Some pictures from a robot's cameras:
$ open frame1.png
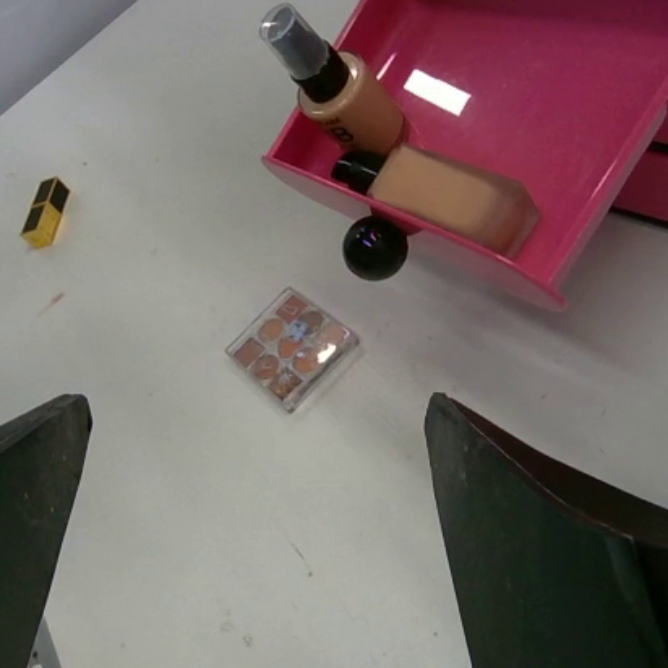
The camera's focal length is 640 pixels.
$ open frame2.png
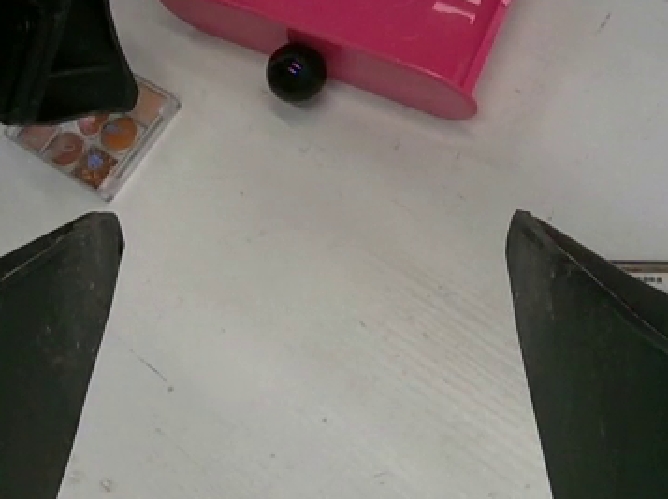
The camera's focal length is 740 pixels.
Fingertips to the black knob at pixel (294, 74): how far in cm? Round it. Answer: 21
